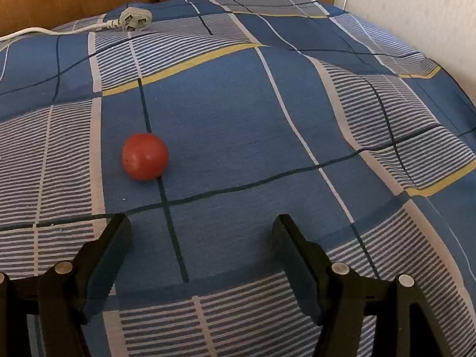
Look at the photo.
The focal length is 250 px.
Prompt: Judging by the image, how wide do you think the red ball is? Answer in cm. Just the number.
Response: 2.5

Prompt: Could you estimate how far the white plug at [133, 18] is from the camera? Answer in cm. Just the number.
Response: 24.8

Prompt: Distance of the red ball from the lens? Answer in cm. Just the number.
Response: 12.6

